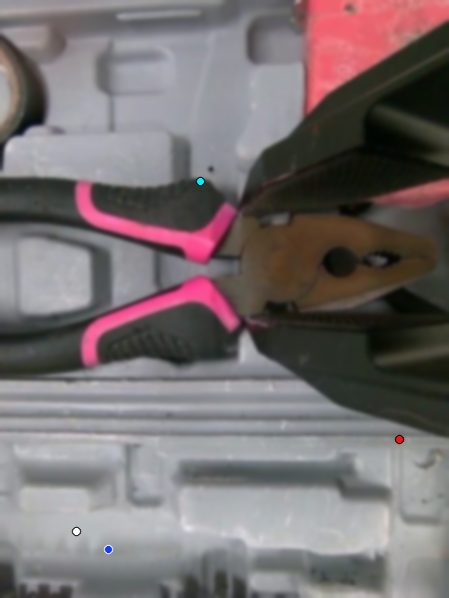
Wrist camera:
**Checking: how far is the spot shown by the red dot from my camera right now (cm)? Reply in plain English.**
Around 10.2 cm.

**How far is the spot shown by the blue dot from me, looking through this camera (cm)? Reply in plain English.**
It's roughly 12.0 cm from the lens.

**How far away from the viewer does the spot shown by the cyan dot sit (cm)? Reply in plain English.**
Its depth is about 9.9 cm.

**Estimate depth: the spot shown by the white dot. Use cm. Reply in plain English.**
12.1 cm from the camera.

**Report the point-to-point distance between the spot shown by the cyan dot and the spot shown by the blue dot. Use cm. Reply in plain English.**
It's about 12.3 cm.

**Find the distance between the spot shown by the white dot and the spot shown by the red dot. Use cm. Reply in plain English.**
Somewhere around 10.9 cm.

